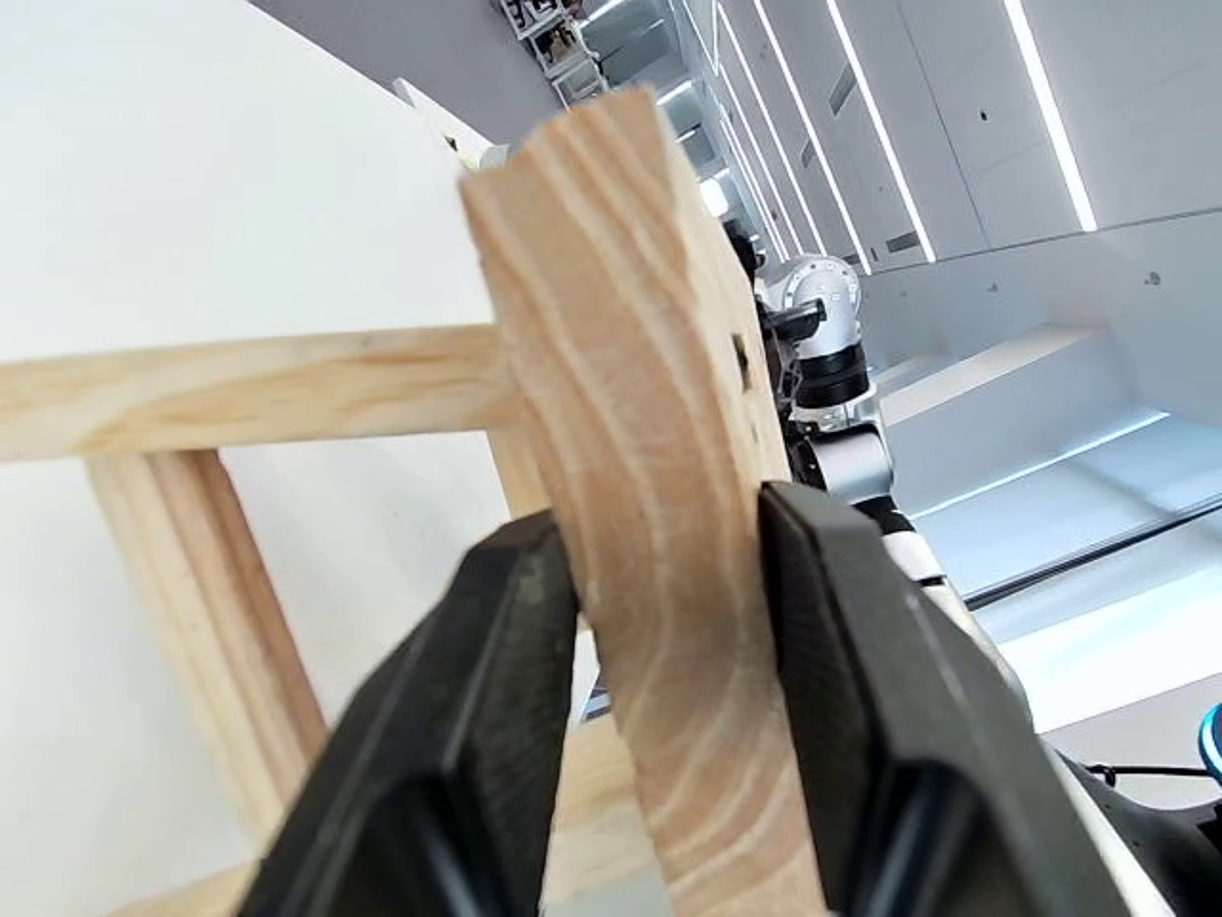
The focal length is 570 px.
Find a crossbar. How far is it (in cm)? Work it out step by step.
Pixel: (249, 394)
Endpoints: (252, 341), (259, 443)
Apparent size = sqrt((259 - 252)^2 + (443 - 341)^2) = 102 px
True size ≈ 2.0 cm
Depth = focal length * true size / apparent size = 570 * 2.0 / 102 = 11.2 cm
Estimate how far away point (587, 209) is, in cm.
7.9
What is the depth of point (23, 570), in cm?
22.2
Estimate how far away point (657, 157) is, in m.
0.078
